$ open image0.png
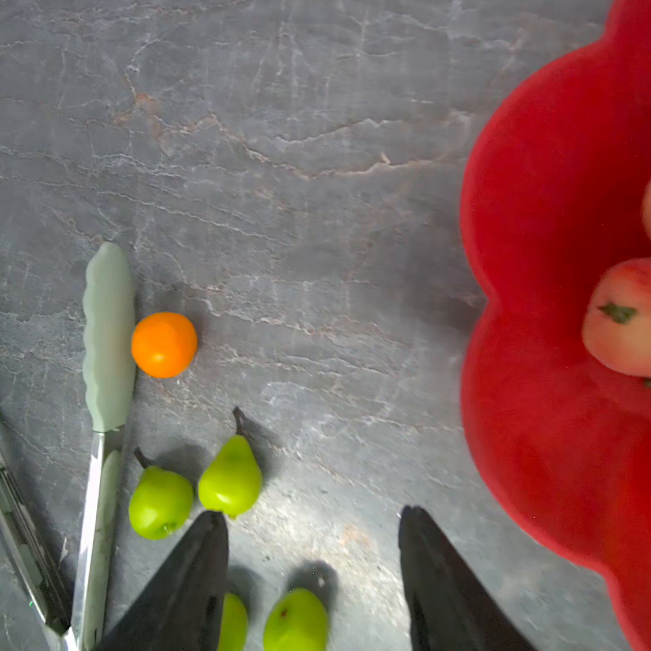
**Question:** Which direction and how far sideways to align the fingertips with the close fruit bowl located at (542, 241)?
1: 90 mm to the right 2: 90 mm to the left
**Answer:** 1

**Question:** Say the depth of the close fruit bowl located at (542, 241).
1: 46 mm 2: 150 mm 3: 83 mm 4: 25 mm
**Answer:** 2

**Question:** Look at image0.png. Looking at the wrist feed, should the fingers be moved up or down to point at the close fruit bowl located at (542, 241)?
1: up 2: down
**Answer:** 1

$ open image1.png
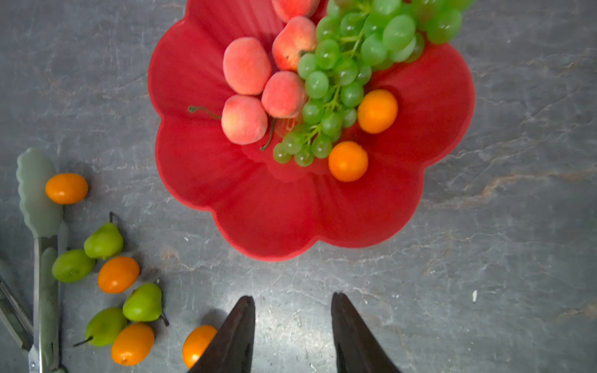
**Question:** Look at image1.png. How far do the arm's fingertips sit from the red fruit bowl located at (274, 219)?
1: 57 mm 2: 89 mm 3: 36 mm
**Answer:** 2

